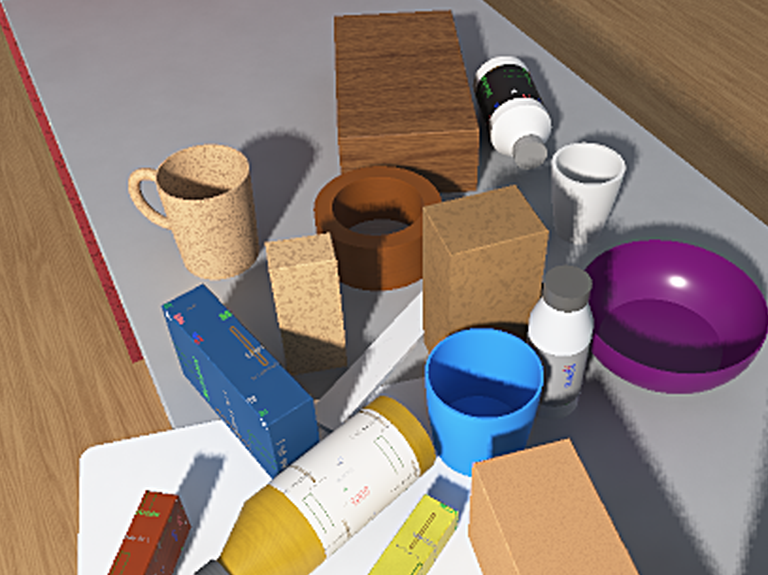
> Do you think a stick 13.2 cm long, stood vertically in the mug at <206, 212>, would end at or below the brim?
nope
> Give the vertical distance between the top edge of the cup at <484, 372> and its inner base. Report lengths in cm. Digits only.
6.5
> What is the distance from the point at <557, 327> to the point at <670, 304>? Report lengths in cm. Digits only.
17.1
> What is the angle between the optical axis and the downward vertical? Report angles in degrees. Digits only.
45
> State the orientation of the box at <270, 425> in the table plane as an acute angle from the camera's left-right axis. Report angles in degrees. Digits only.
51
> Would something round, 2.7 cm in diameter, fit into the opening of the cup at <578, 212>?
yep
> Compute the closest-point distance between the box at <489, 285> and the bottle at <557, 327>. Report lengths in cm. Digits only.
0.8
